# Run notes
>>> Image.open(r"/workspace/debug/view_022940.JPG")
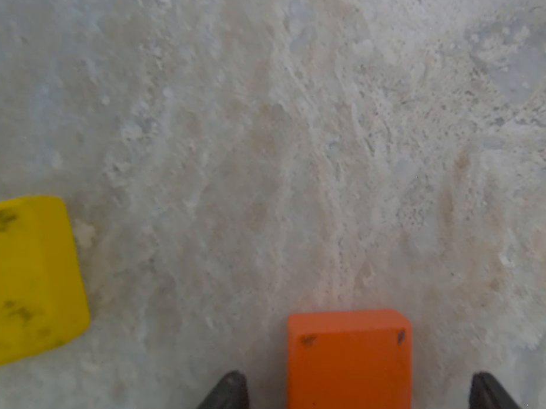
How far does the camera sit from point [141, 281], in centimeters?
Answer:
10.7
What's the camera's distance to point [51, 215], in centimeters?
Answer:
9.8
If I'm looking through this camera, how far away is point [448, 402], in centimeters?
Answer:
10.7
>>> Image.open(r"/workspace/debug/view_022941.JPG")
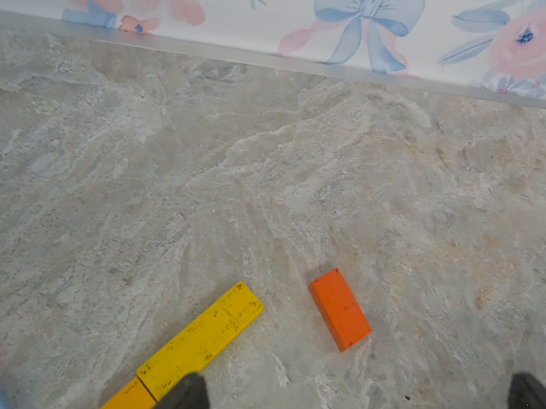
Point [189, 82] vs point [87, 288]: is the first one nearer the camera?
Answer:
No
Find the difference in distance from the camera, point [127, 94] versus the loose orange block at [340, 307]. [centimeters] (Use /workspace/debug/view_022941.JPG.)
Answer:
7.9
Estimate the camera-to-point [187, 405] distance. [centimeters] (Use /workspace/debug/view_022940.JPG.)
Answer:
10.7
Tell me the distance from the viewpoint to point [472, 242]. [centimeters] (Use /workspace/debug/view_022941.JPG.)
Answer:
41.9
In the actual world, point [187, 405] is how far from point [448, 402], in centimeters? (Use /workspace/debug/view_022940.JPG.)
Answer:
6.9
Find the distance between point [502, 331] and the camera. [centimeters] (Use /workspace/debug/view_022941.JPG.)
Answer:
37.7
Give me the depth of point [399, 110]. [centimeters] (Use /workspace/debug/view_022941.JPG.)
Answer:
49.4
